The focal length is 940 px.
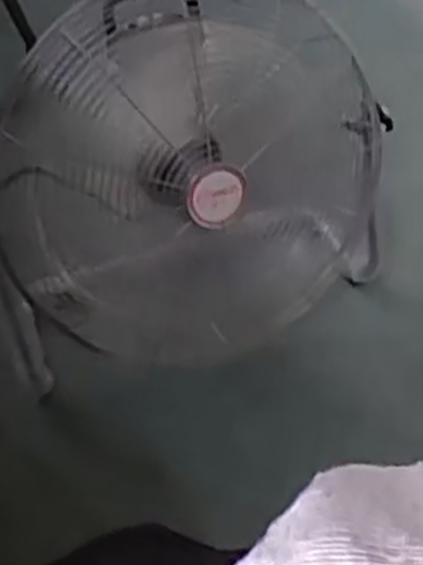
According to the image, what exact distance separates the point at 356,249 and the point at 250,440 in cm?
31.7

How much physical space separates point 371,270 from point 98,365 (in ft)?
1.42

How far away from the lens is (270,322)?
1294 millimetres

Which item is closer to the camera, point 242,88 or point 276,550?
point 276,550

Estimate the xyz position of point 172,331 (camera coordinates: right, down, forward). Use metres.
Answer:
(-0.051, 0.064, 1.227)

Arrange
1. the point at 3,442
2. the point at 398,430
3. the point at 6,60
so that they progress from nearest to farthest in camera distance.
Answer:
the point at 3,442, the point at 398,430, the point at 6,60

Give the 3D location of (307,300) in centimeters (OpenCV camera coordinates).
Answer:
(13.5, 2.5, 132.3)

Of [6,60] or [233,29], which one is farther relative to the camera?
[6,60]

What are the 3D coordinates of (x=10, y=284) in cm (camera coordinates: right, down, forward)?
(-22.5, 0.2, 106.0)

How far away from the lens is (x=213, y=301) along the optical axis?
126.9 centimetres

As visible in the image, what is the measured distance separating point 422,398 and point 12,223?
604 millimetres

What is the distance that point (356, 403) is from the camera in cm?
128.9

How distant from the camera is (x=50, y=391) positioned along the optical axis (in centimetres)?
120.0

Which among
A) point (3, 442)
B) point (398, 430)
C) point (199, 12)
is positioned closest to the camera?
point (199, 12)

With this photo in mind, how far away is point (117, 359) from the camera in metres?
1.18

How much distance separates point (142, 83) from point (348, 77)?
0.838 ft

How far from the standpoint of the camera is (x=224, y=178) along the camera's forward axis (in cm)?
106.3

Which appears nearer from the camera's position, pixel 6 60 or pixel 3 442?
pixel 3 442

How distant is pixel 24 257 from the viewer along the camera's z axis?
3.845ft

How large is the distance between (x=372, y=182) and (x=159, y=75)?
318 millimetres

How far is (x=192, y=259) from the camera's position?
1.27m

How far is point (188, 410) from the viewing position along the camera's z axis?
1206mm

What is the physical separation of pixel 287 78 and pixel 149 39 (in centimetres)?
18.2
